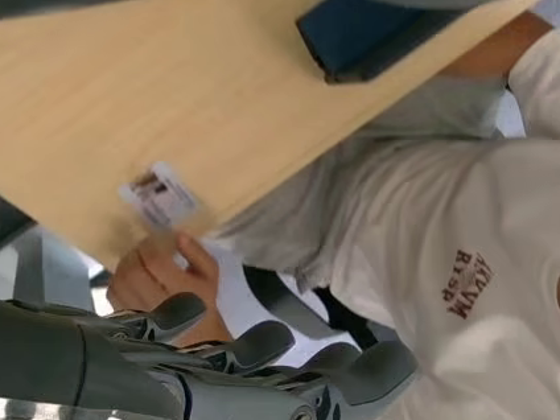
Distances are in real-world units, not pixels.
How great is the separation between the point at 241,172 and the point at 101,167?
0.485 ft

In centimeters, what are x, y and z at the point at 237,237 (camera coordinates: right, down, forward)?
(-7.0, 4.3, 91.3)

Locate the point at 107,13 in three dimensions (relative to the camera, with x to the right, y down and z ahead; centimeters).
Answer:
(-12.4, -14.0, 40.3)

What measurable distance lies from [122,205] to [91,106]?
117 millimetres

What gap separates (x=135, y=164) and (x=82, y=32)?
5.37 inches

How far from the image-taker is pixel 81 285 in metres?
1.548

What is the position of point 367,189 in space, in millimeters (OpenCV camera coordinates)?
(134, -32, 879)

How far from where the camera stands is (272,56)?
503mm

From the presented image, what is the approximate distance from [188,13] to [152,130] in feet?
0.353

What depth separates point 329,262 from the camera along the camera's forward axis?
0.923m

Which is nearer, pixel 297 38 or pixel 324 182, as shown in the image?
pixel 297 38

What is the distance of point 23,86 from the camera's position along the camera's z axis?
0.408 m

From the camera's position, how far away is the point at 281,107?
1.809 ft

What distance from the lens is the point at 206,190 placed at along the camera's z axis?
1.898 feet

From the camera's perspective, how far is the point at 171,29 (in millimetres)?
437

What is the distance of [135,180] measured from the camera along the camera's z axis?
0.521 metres

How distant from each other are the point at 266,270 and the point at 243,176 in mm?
414

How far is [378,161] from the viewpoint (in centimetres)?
89.1

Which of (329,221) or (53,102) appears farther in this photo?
(329,221)

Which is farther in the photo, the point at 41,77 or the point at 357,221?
the point at 357,221

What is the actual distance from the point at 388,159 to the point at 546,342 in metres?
0.362
